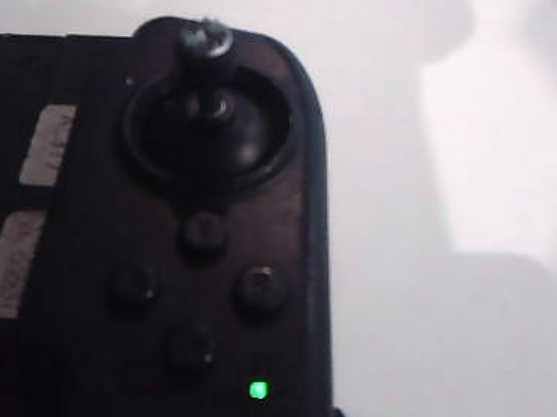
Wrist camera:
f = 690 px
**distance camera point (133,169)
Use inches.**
4

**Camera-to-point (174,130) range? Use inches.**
4

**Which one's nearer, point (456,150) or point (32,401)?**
point (32,401)

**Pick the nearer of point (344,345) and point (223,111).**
point (223,111)

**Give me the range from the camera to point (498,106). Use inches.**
7

